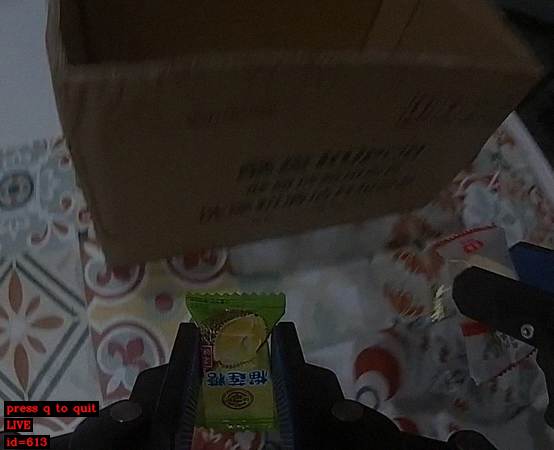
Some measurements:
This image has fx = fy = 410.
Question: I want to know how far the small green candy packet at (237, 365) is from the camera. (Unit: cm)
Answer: 12.0 cm

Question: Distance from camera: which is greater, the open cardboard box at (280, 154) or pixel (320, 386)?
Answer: the open cardboard box at (280, 154)

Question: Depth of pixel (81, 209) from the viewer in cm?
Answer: 24.5 cm

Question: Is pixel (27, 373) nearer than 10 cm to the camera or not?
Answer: nope

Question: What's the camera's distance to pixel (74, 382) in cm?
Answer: 19.3 cm

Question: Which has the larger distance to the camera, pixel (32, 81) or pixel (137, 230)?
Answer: pixel (32, 81)

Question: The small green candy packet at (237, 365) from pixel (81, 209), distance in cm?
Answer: 17.8 cm

